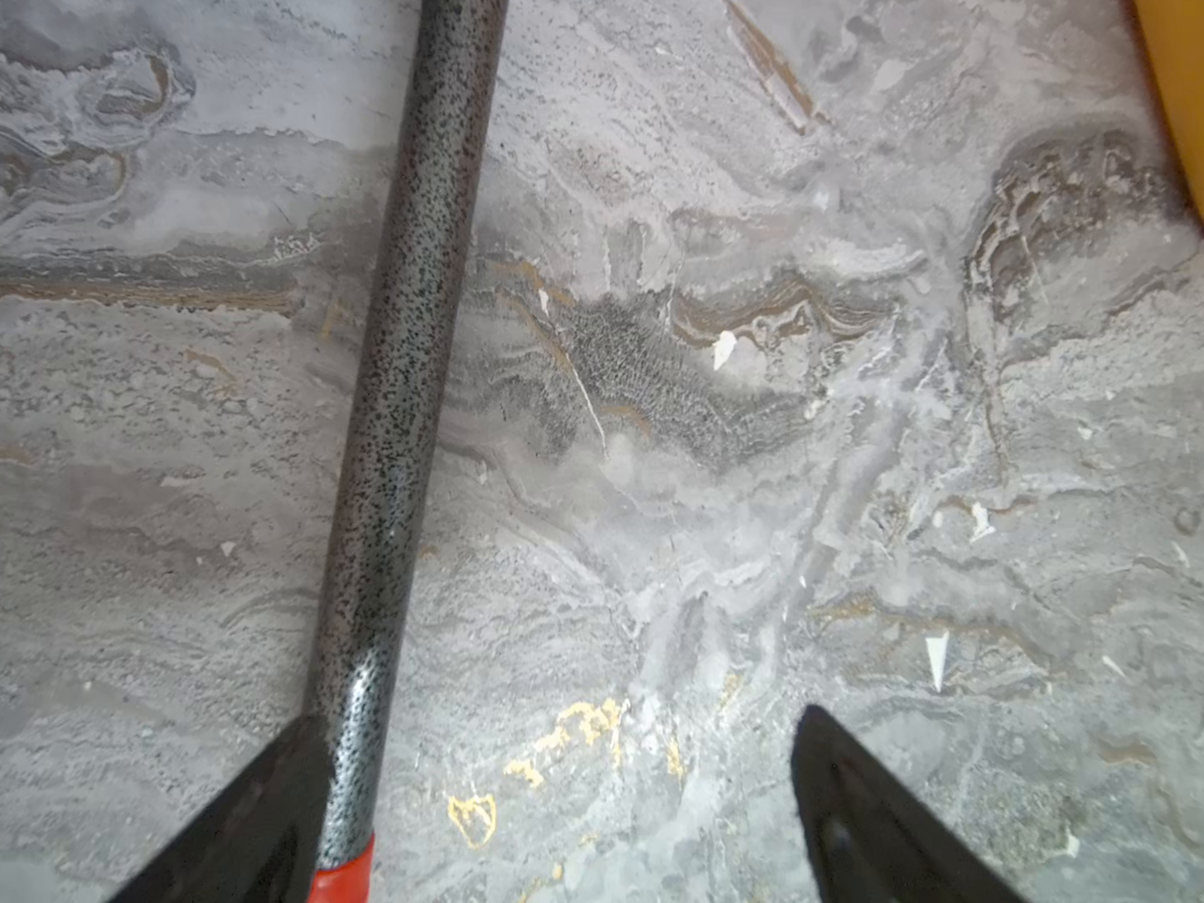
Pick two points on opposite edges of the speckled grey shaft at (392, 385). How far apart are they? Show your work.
Physical size ~ 2.0 cm
Edge pixels: (357, 380), (442, 394)
Size in pixels = sqrt((442 - 357)**2 + (394 - 380)**2) = 86 px
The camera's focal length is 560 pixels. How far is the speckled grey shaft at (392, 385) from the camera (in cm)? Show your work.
Depth = focal length * physical size / size in pixels = 560 * 2.0 / 86 = 13.0 cm
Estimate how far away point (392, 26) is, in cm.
16.4
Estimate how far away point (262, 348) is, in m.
0.15
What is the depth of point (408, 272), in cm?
13.4
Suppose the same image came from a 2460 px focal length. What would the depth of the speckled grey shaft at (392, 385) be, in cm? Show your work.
Depth = focal length * physical size / size in pixels = 2460 * 2.0 / 86 = 57.2 cm
